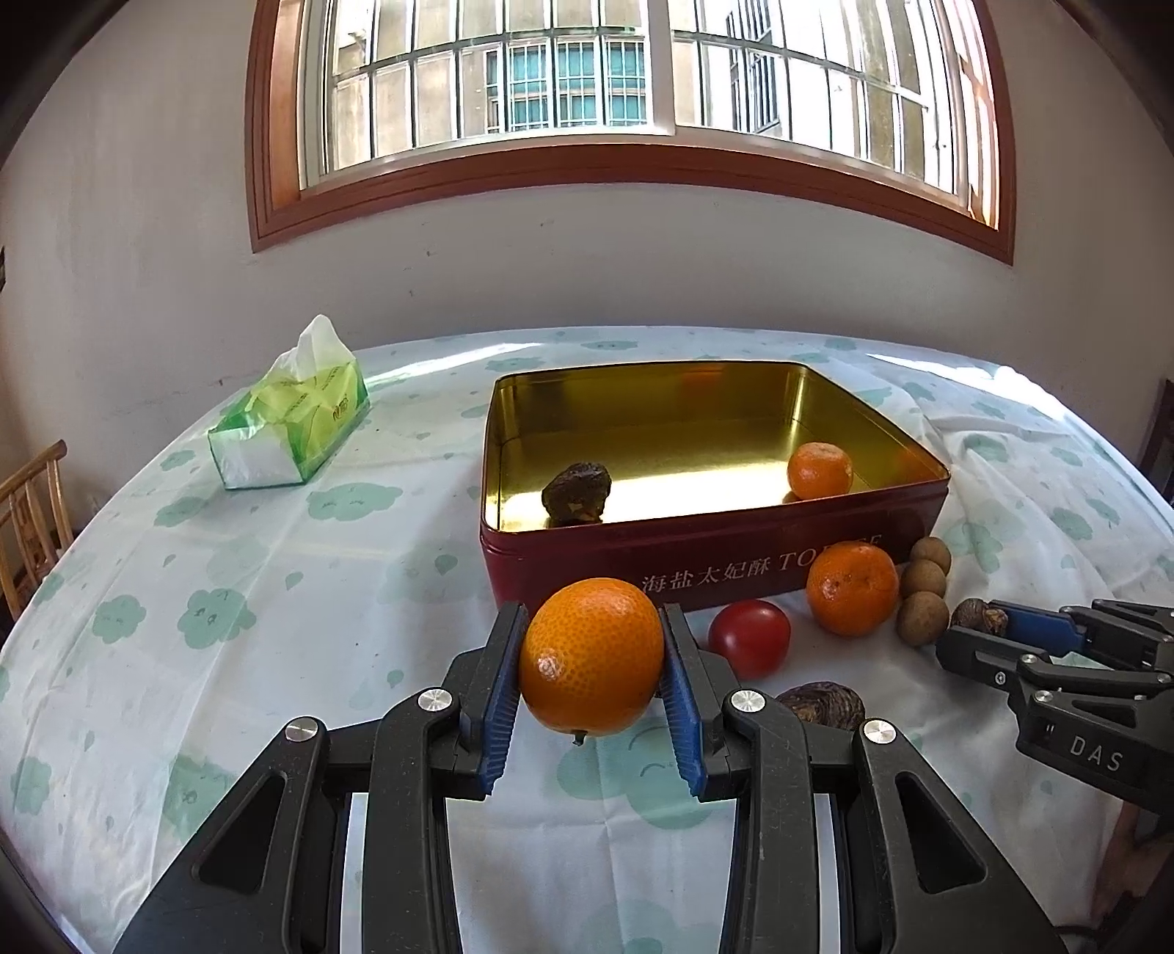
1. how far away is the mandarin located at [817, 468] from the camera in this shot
The photo places the mandarin located at [817, 468] at a depth of 23.1 cm.
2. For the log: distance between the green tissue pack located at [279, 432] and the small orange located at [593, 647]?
In the real scene, the green tissue pack located at [279, 432] and the small orange located at [593, 647] are separated by 28.9 cm, point to point.
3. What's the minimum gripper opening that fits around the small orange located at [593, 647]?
The real width of the small orange located at [593, 647] is roughly 3.2 cm.
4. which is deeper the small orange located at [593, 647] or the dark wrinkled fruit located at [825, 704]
Between the small orange located at [593, 647] and the dark wrinkled fruit located at [825, 704], the one lying at greater depth is the dark wrinkled fruit.
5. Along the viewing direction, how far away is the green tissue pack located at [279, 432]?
The z-distance from the camera to the green tissue pack located at [279, 432] is 26.2 cm.
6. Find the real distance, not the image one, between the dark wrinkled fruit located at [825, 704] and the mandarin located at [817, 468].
distance from the dark wrinkled fruit located at [825, 704] to the mandarin located at [817, 468] is roughly 15.0 cm
